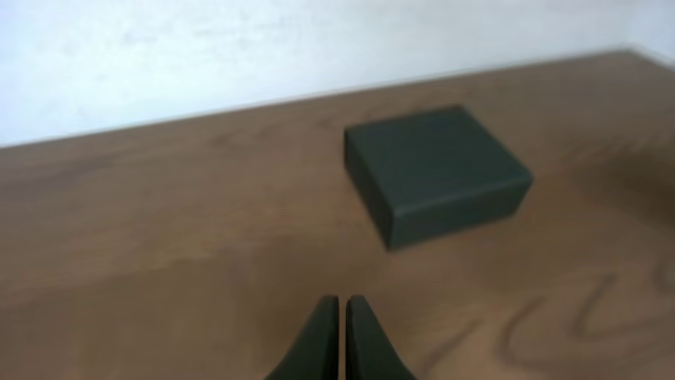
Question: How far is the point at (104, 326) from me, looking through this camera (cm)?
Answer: 38.6 centimeters

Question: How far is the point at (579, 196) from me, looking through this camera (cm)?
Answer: 52.3 centimeters

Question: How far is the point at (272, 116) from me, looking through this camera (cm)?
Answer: 68.4 centimeters

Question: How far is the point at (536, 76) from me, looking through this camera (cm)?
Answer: 79.1 centimeters

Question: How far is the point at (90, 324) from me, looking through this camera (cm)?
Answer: 38.8 centimeters

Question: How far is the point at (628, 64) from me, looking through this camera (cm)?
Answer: 83.0 centimeters

